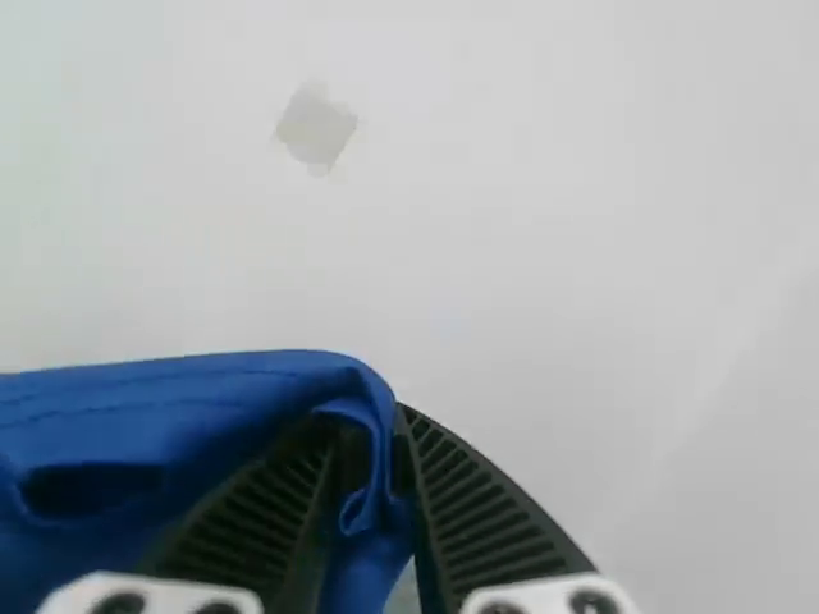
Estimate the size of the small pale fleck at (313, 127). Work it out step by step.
Actual size ≈ 6.0 cm
Endpoints: (292, 154), (335, 103)
Size in the image = √((335 − 292)² + (154 − 103)²) = 67 px
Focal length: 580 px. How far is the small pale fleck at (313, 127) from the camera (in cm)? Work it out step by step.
Distance from the camera = focal length × actual size / size in the image = 580 × 6.0 / 67 = 51.9 cm
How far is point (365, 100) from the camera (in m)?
0.53
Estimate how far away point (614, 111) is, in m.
0.57
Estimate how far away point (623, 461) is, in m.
0.69
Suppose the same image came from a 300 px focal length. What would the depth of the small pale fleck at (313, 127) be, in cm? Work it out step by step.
Distance from the camera = focal length × actual size / size in the image = 300 × 6.0 / 67 = 26.9 cm
